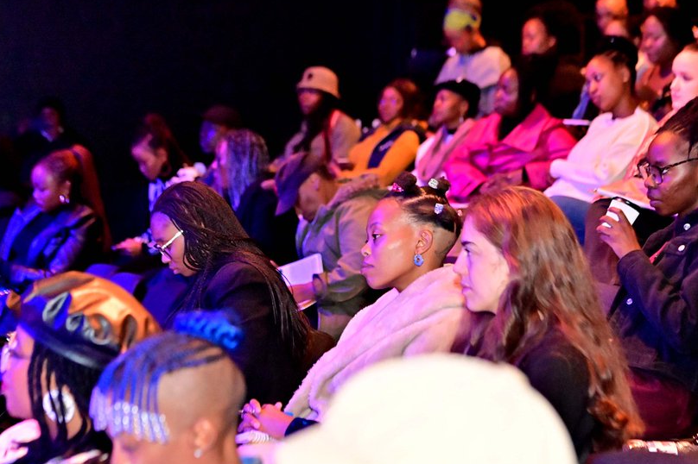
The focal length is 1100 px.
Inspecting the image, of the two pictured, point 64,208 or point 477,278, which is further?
point 64,208

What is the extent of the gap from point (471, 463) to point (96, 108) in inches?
336

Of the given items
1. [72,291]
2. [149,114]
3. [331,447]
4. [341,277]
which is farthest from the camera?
[149,114]

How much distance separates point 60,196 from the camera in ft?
21.2

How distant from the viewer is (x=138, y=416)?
1943 mm

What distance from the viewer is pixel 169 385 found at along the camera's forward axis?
194cm

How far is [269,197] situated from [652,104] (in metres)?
2.25

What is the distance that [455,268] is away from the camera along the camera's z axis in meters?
2.79

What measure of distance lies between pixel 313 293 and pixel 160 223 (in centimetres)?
129

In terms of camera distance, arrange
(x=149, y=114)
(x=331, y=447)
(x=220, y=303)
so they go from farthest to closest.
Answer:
(x=149, y=114) → (x=220, y=303) → (x=331, y=447)

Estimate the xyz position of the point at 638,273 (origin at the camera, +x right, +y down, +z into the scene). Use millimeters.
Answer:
(866, 125, 3267)

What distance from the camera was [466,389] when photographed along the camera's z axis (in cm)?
135

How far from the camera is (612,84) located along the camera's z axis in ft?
17.7

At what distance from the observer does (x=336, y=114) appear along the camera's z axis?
8.29 meters

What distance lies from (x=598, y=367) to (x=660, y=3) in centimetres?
543

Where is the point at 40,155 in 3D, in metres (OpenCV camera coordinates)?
(-2.24, -0.55, 7.99)

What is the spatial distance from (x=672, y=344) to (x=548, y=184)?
2973 mm

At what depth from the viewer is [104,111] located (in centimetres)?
944

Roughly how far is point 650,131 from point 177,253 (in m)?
2.65

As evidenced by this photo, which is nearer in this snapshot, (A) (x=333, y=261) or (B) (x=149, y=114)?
(A) (x=333, y=261)

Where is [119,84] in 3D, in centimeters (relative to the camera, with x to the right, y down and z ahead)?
(-197, -127, 946)

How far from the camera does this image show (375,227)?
356cm

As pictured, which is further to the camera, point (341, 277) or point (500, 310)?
point (341, 277)
